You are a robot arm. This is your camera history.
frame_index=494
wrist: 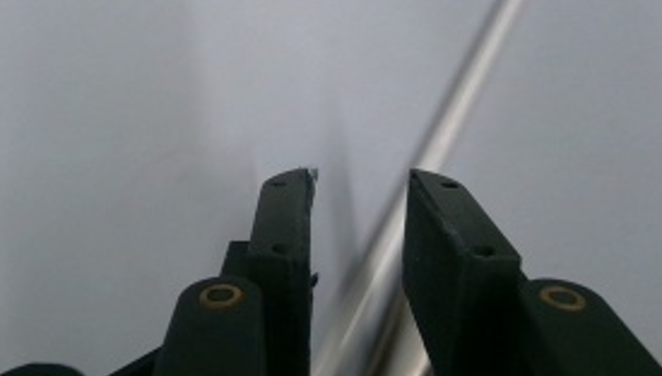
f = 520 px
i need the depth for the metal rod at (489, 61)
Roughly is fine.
about 15 cm
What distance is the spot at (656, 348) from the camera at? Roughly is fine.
about 14 cm
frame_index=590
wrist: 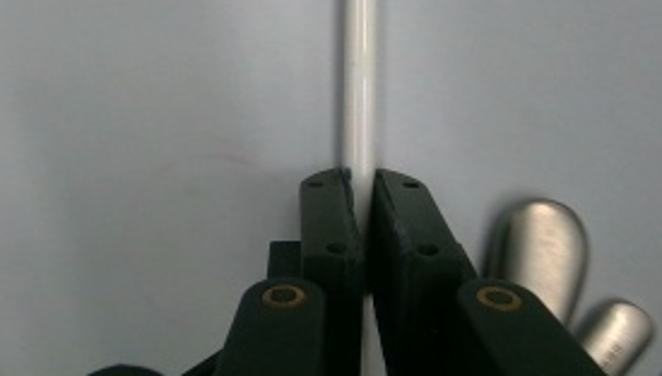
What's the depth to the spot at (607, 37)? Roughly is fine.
about 11 cm
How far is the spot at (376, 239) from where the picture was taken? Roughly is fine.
about 9 cm
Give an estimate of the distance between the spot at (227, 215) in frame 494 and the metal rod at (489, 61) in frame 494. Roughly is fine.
about 8 cm
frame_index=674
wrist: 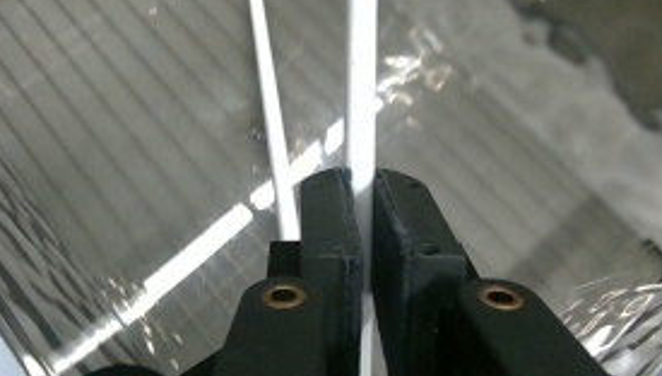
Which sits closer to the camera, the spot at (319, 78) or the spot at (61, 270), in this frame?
the spot at (61, 270)
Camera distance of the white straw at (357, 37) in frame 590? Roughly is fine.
about 11 cm
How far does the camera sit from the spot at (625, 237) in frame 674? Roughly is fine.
about 18 cm
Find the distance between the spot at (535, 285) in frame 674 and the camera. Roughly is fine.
about 17 cm
